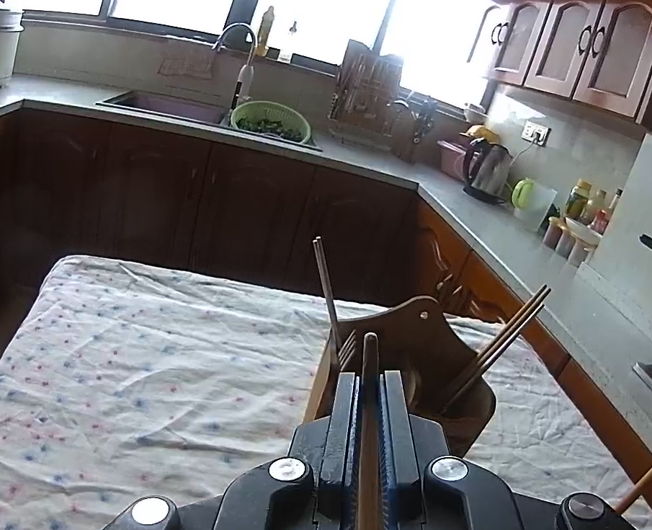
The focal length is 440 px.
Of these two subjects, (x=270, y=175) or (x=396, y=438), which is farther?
(x=270, y=175)

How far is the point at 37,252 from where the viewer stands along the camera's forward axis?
1.394 m

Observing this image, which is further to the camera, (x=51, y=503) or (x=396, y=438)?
(x=51, y=503)

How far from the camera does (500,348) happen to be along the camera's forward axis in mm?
371

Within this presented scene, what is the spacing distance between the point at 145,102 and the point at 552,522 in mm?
1831

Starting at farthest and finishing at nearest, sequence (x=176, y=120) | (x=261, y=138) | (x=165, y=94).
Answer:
1. (x=165, y=94)
2. (x=261, y=138)
3. (x=176, y=120)

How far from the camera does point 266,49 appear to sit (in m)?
1.720

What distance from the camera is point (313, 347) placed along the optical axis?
573 mm

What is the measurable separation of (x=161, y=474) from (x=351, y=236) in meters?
1.265

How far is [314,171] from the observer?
1.429m

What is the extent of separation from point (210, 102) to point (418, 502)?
190.5 centimetres

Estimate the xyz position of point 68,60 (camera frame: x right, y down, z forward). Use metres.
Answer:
(-1.166, -0.901, 1.596)

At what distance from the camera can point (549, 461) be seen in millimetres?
471

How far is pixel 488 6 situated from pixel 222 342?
76.51 inches

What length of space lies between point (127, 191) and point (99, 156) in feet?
0.504

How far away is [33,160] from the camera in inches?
48.99

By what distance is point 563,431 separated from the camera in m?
0.533

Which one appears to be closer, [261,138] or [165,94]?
[261,138]

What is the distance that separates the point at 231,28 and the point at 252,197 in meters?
0.806

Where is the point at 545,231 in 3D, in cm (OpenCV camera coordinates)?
(74.9, -11.9, 139.7)

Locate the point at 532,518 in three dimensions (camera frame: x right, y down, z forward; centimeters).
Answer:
(3.7, 4.7, 6.6)

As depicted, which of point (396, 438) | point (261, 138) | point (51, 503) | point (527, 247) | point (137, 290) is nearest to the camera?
point (396, 438)

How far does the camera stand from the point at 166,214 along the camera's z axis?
1.424m
